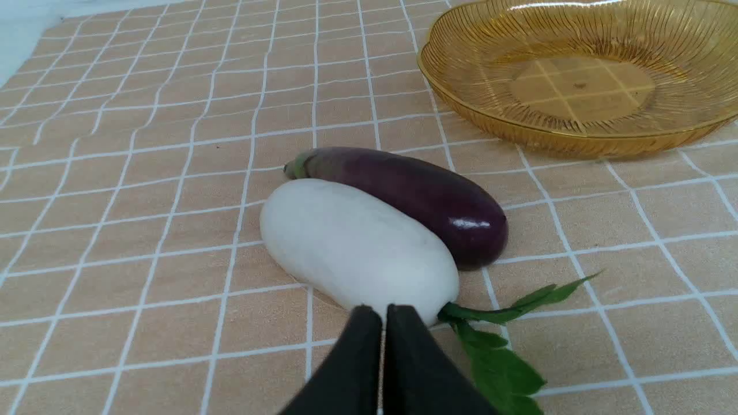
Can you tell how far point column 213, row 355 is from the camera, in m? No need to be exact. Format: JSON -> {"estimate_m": 0.26}
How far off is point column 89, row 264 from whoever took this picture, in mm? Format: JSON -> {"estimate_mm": 324}
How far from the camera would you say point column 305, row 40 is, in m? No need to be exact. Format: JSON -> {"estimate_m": 0.54}
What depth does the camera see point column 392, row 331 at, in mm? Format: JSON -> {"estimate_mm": 102}
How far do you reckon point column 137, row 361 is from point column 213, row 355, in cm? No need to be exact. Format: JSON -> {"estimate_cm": 4}
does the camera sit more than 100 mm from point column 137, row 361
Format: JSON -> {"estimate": true}
